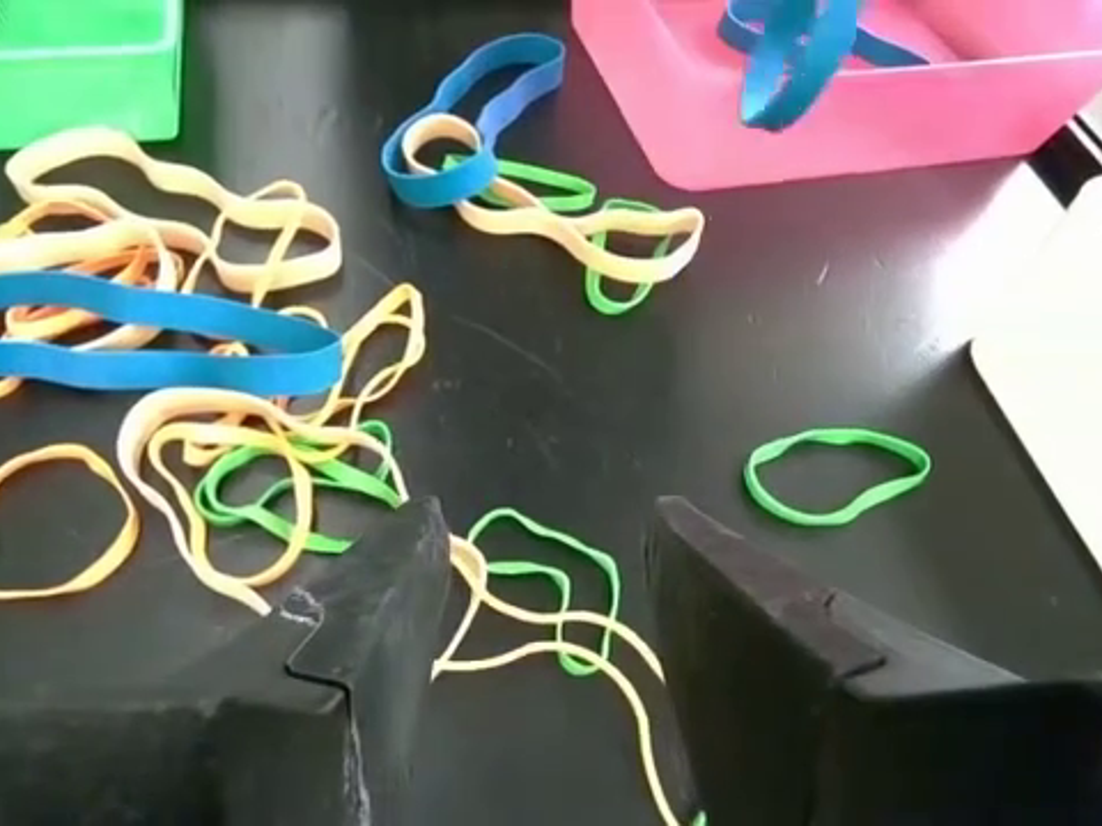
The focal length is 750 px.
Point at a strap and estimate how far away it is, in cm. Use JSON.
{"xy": [301, 370], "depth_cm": 26.6}
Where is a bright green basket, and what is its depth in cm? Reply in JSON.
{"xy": [37, 67], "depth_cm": 31.3}
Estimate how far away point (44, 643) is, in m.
0.23
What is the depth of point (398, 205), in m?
0.35
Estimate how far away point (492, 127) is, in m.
0.38
